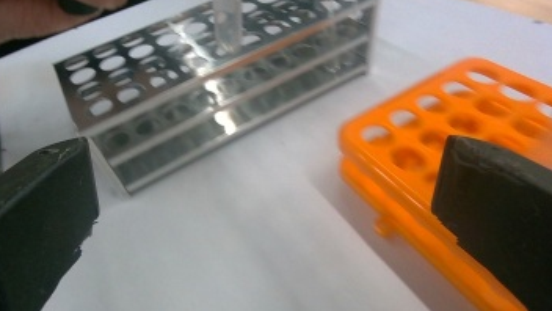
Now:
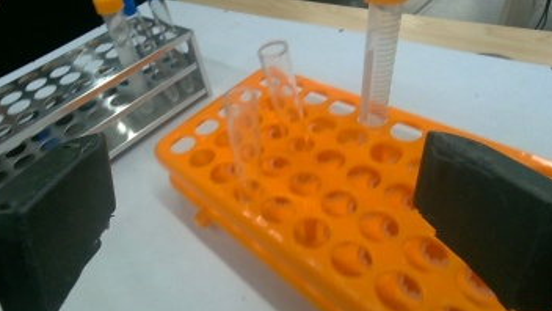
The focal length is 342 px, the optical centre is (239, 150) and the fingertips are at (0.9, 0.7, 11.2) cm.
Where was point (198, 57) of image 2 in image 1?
[373, 28]
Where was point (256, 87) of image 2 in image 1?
[464, 80]
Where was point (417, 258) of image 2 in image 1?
out of view
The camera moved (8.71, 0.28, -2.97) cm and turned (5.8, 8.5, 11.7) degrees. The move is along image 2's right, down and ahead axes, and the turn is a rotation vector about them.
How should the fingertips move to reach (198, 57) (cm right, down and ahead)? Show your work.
Same point in image 1: (373, 28)
Lens distortion: small
With the camera's turn undone = (373, 28) rotated by (-5.8, -8.5, -11.7) degrees = (293, 52)
Parallax in x = 293 - 198 = 95 px
Pixels from centre = 293 - 239 = 54 px
Depth = (focal length × move right - pixels from centre × move ahead) / parallax = (342 × 8.71 - 54 × (-2.97)) / 95 = (2978.82 - (-160.38)) / 95 = 3139.2 / 95 = 33.0 cm
Right of the camera = (x - centre x) × depth / focal length = (198 - 239) × 33.0 / 342 = -4.0 cm
Down from the camera = (y - centre y) × depth / focal length = (57 - 150) × 33.0 / 342 = -9.0 cm
From the fingertips = (right, down, depth) - fingertips = (-4.0, -9.0, 33.0) - (0.9, 0.7, 11.2) = (-4.9, -9.7, 21.8) cm
Would closing now pinch that exact spot? no
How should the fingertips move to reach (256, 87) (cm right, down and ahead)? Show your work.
Same point in image 1: (464, 80)
Lens distortion: small
With the camera's turn undone = (464, 80) rotated by (-5.8, -8.5, -11.7) degrees = (381, 84)
Parallax in x = 381 - 256 = 125 px
Pixels from centre = 381 - 239 = 142 px
Depth = (focal length × move right - pixels from centre × move ahead) / parallax = (342 × 8.71 - 142 × (-2.97)) / 125 = (2978.82 - (-421.74)) / 125 = 3400.56 / 125 = 27.2 cm
Right of the camera = (x - centre x) × depth / focal length = (256 - 239) × 27.2 / 342 = 1.4 cm
Down from the camera = (y - centre y) × depth / focal length = (87 - 150) × 27.2 / 342 = -5.0 cm
From the fingertips = (right, down, depth) - fingertips = (1.4, -5.0, 27.2) - (0.9, 0.7, 11.2) = (0.5, -5.7, 16.0) cm
Would closing now pinch that exact spot? no
